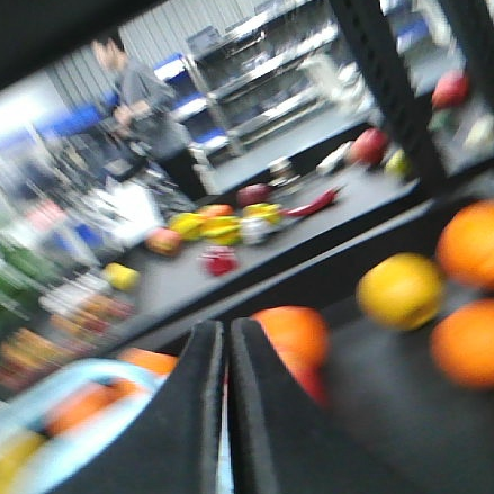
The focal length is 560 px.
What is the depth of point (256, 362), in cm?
9.6
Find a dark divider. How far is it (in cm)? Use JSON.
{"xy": [161, 465], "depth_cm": 6.7}
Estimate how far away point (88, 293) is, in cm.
157.5
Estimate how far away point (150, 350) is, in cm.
87.2
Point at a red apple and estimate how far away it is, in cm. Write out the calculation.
Location: (368, 149)
Endpoints: (353, 141), (384, 153)
Span in pixels = √((384 - 353)² + (153 - 141)²) = 33 px
Physical span ≈ 7.7 cm
Depth = focal length · physical span / span in pixels = 560 · 7.7 / 33 = 130.7 cm
